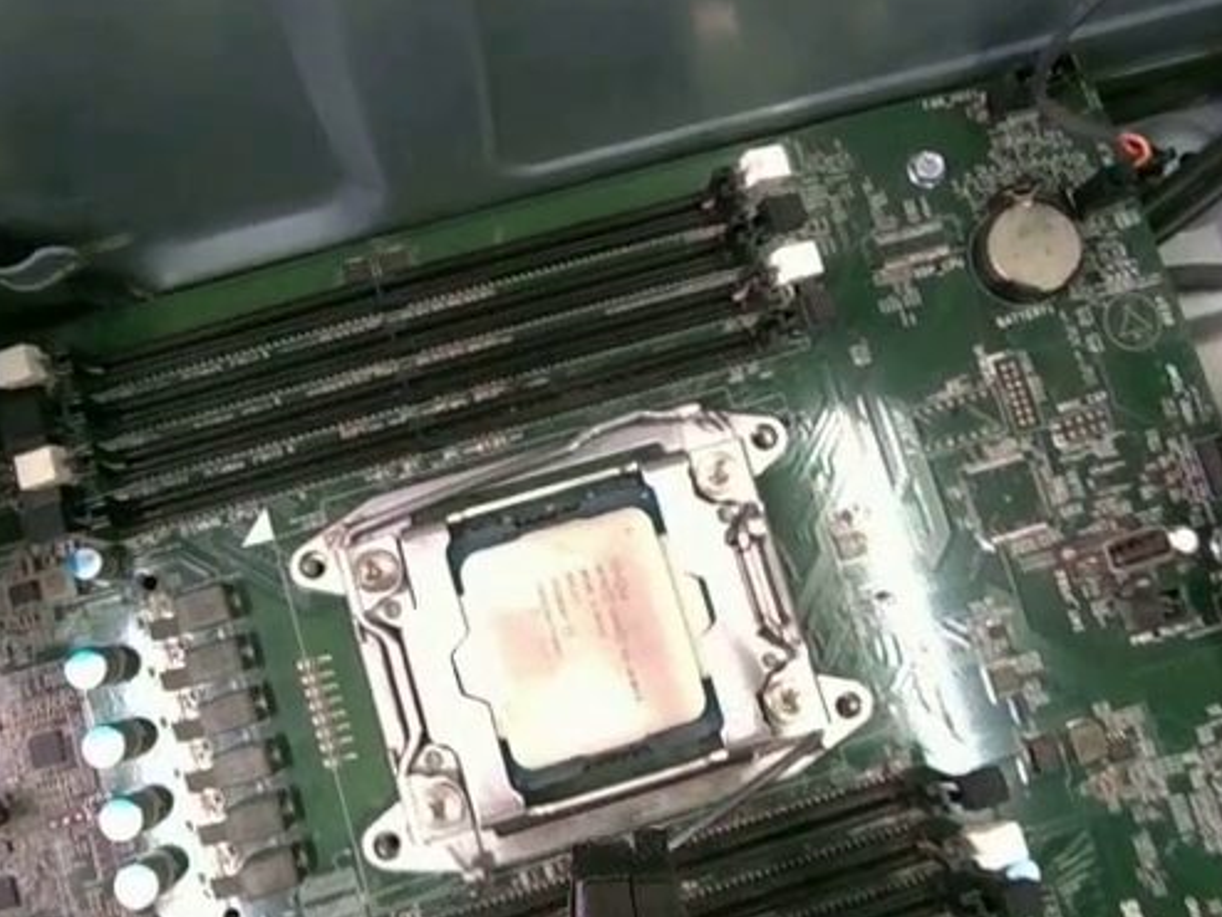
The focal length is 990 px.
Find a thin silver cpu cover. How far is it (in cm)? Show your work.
Position in the image: (578, 633)
Endpoints: (379, 705), (782, 576)
Span in the image = sqrt((782 - 379)^2 + (705 - 576)^2) = 423 px
Physical span: about 8.2 cm
Distance from the camera = focal length * physical span / span in the image = 990 * 8.2 / 423 = 19.2 cm
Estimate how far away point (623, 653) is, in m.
0.188
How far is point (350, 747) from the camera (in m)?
0.191
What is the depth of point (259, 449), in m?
0.197
